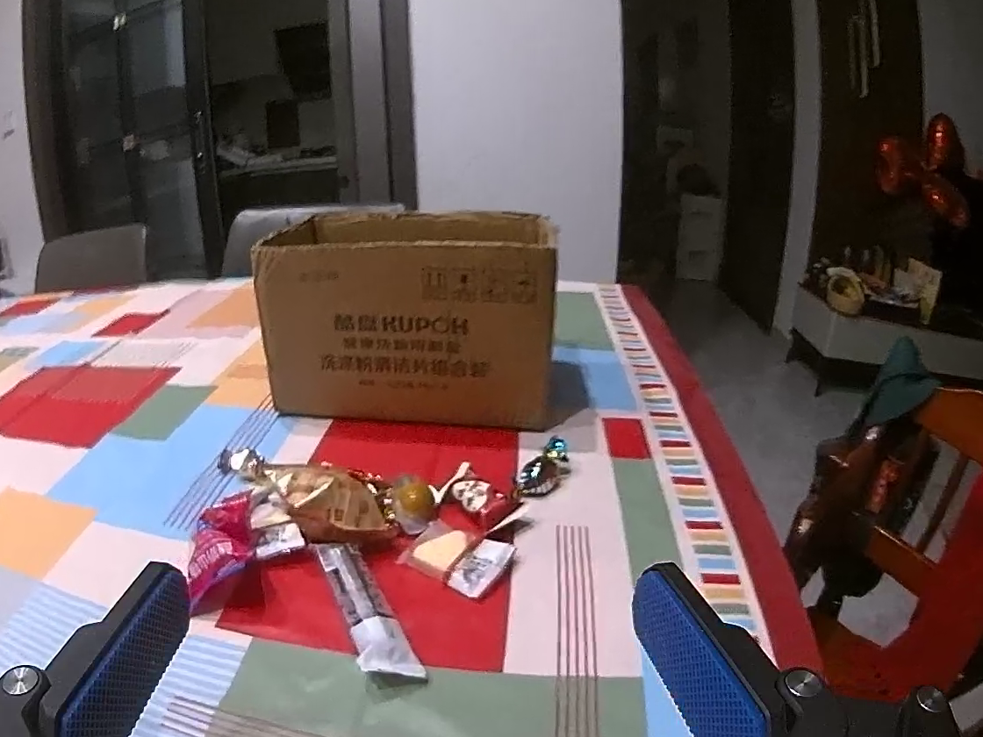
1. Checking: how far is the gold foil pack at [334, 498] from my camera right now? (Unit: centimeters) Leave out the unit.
31.4
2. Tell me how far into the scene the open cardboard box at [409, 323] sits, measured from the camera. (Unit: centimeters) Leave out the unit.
40.3
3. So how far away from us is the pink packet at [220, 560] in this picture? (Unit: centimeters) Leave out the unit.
27.9
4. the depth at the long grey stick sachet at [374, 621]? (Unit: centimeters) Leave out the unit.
25.4
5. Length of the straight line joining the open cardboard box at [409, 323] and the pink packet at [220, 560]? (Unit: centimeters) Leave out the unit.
21.9
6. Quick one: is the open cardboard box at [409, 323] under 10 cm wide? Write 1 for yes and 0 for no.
0
